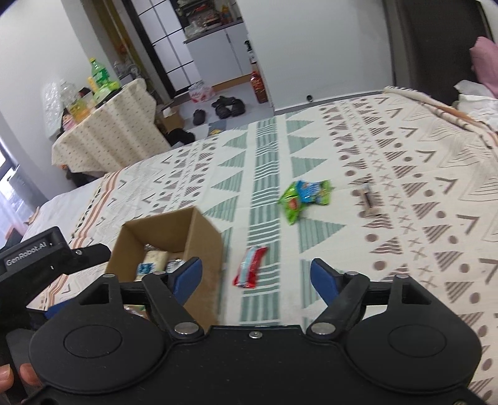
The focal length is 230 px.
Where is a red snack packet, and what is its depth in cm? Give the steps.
Pixel: (251, 266)
Endpoints: (243, 288), (256, 246)
Size in pixels = sqrt((256 - 243)**2 + (288 - 246)**2) = 44 px
Physical size ~ 6.3 cm
Depth = focal length * physical size / size in pixels = 230 * 6.3 / 44 = 32.9 cm
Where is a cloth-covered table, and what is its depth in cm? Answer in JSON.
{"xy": [106, 137], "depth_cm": 79.1}
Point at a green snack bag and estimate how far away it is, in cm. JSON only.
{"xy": [303, 196], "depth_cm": 36.0}
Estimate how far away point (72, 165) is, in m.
0.77
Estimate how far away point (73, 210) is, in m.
0.71
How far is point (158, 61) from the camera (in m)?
2.61
